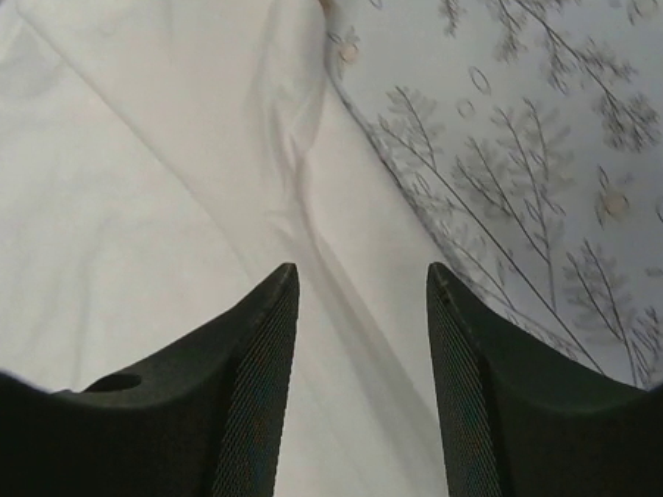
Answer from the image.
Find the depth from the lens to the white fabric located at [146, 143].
28.6 centimetres.

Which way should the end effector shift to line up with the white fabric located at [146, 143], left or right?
Left.

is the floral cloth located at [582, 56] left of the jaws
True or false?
False.

